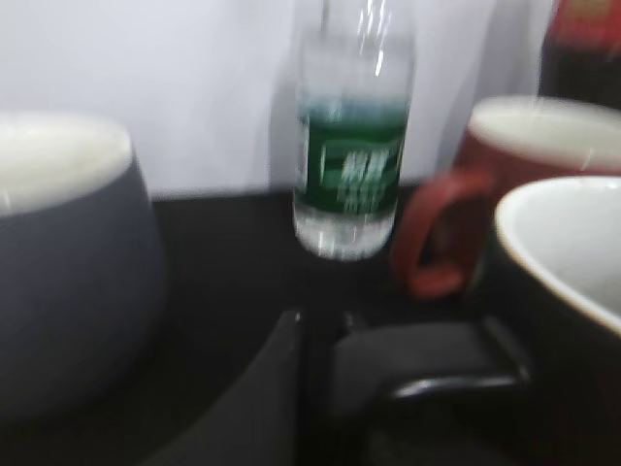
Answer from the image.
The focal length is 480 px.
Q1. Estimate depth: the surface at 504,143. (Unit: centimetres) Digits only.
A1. 19.2

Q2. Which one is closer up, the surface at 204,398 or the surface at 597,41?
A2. surface at 204,398

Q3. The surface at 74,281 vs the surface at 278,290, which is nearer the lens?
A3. surface at 74,281

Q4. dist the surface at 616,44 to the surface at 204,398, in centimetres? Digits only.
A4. 25.3

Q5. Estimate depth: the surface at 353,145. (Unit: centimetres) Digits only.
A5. 22.3

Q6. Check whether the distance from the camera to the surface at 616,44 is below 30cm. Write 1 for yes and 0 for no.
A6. 1

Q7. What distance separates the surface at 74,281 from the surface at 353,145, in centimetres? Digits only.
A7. 13.2

